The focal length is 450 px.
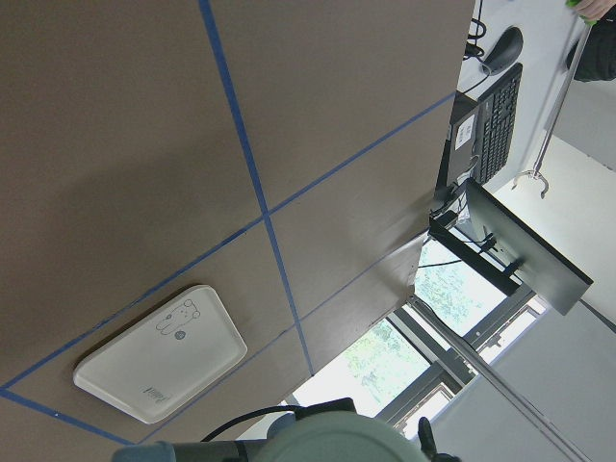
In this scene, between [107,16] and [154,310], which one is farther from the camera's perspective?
[154,310]

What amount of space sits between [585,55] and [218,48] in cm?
116.3

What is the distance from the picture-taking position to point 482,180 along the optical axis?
4.596 ft

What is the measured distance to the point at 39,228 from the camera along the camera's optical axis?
43.4 centimetres

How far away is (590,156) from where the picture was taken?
209.1 centimetres

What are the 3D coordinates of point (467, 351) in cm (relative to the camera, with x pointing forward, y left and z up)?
(127.4, -45.4, -33.9)

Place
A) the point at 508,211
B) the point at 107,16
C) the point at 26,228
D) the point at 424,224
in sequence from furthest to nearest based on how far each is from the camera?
the point at 424,224
the point at 508,211
the point at 26,228
the point at 107,16

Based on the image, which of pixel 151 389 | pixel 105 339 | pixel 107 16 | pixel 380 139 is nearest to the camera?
pixel 107 16

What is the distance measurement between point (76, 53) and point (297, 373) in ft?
3.303

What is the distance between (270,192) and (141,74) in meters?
0.258

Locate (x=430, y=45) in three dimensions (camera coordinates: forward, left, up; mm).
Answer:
(635, -175, 266)

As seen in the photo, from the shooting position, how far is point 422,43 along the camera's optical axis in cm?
61.9

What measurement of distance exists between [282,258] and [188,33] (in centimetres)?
42.8

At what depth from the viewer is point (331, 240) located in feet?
2.717

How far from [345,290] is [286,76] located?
2.033ft

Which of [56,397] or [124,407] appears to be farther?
[124,407]

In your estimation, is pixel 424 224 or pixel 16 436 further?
pixel 424 224

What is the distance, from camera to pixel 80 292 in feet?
1.708

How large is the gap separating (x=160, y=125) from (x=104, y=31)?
0.105 m

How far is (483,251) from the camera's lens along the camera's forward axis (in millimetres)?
1238

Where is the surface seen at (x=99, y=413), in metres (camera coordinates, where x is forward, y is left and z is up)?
(0.715, 0.334, -0.290)

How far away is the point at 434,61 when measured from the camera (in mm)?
665

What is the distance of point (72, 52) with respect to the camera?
35.0cm
